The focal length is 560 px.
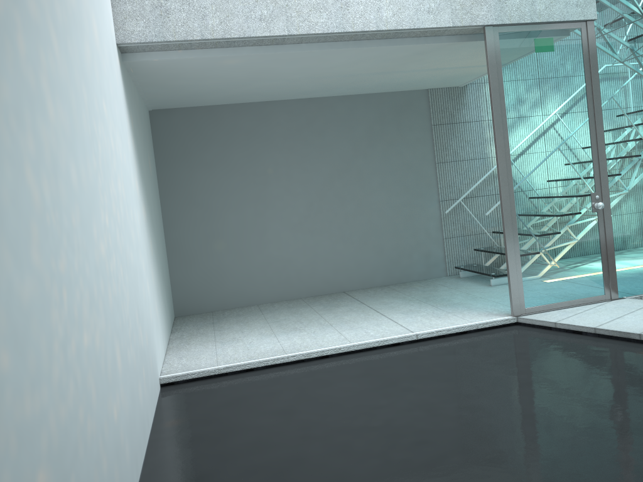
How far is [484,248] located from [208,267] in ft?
9.35

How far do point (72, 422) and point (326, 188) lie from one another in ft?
14.5

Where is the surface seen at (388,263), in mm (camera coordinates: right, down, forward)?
(700, 436, 5829)

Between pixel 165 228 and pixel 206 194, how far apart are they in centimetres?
51

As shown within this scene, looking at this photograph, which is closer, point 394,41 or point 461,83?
point 394,41

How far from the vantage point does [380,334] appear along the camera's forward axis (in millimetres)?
3868

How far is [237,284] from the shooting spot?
5.51 metres

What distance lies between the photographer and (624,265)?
163 inches

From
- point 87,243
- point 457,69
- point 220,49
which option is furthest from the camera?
point 457,69

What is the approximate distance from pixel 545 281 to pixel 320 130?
2677 mm

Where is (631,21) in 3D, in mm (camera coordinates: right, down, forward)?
(2281, -1473, 4096)

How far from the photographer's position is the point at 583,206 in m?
4.05

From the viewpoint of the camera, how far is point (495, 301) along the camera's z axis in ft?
14.8

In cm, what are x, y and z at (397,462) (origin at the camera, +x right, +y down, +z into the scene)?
(29, 94, 216)

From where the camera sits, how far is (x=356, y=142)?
5728 mm

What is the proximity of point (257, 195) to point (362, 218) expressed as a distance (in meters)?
1.11

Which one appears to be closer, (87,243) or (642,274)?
(87,243)

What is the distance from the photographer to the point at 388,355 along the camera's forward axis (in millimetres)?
3566

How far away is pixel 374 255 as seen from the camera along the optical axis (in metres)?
5.79

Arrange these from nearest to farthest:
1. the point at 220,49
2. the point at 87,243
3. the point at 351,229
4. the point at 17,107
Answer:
1. the point at 17,107
2. the point at 87,243
3. the point at 220,49
4. the point at 351,229

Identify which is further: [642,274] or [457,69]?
[457,69]

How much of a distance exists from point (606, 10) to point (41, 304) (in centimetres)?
426

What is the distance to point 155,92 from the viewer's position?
4571mm
